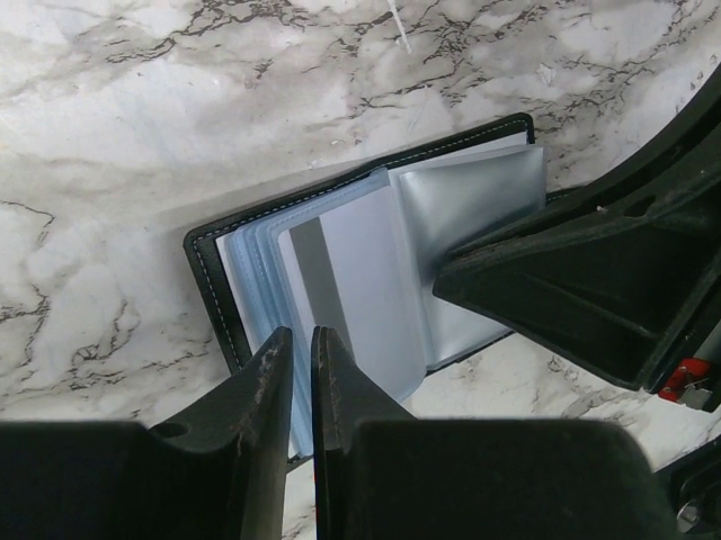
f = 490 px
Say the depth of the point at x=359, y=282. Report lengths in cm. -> 18.6 cm
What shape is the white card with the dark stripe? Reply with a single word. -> Rectangular
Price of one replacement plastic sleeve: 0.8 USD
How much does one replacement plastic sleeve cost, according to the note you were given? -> One replacement plastic sleeve costs 0.8 USD.
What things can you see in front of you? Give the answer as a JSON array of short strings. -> ["open card holder with clear plastic sleeves", "white card with a grey stripe", "marble-patterned surface", "black gripper fingers"]
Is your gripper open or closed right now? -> It is open
